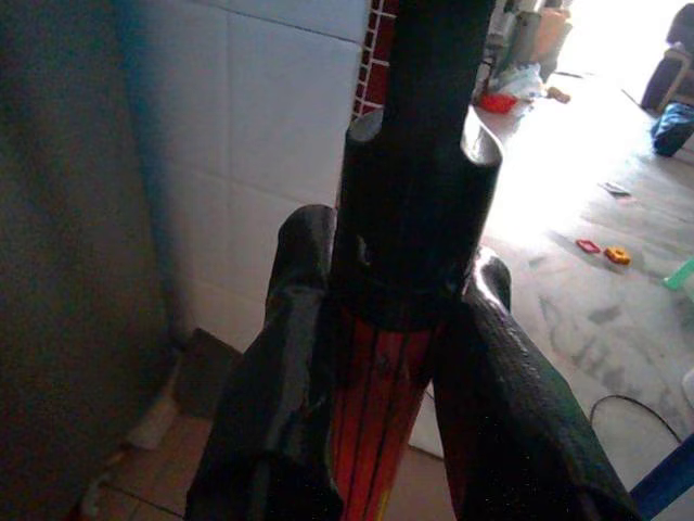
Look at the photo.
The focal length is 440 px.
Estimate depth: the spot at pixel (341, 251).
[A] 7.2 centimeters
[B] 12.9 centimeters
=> [A] 7.2 centimeters
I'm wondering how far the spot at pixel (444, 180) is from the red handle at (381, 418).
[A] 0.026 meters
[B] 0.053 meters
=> [B] 0.053 meters
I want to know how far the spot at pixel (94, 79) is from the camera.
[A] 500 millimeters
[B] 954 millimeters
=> [A] 500 millimeters
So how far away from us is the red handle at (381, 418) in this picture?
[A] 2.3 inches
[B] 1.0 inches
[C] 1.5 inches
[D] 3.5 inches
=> [D] 3.5 inches
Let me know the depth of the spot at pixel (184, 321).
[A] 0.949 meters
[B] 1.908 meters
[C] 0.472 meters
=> [A] 0.949 meters
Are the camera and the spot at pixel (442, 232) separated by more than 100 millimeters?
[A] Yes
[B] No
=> [B] No
